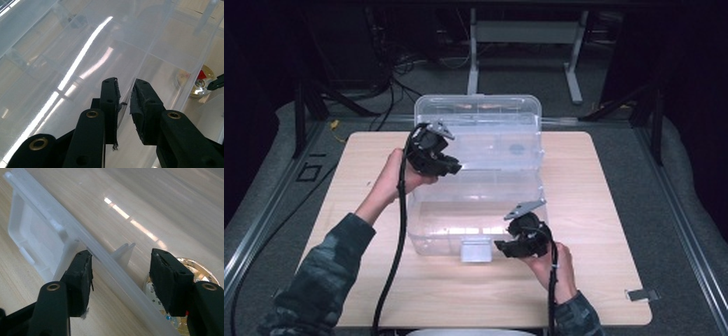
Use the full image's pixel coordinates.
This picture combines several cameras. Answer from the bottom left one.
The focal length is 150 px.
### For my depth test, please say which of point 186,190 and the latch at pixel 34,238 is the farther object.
Point 186,190 is further away.

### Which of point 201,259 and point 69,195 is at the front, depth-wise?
Point 201,259, it seems.

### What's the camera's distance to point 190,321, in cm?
6.9 centimeters or so.

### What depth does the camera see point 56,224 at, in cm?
Its depth is about 11.5 centimeters.

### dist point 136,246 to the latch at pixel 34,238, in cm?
That's roughly 12.1 centimeters.

